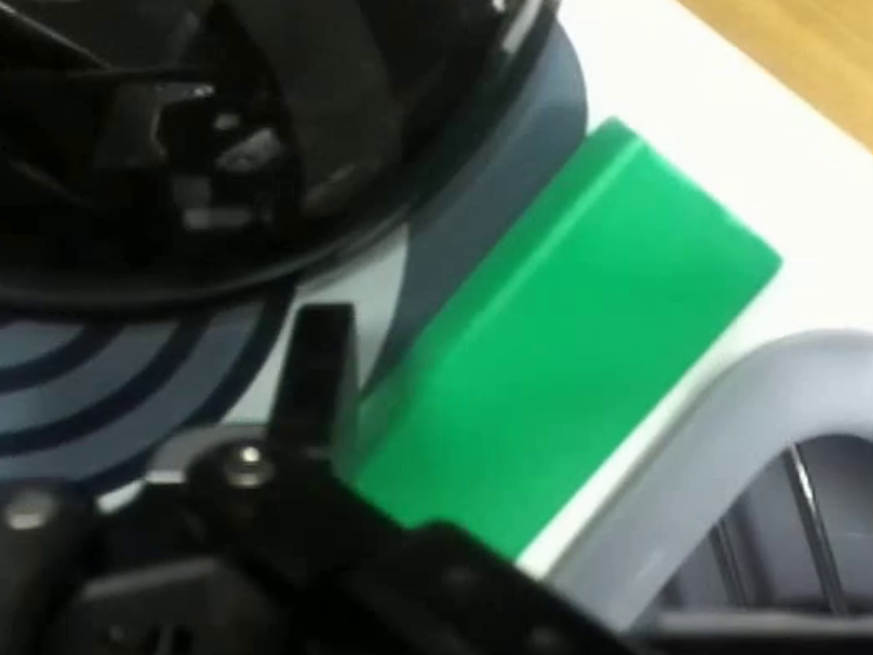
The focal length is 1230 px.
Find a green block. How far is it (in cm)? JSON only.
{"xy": [628, 267], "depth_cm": 16.1}
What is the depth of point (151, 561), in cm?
11.2
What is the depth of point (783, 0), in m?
0.71
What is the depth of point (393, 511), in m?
0.16
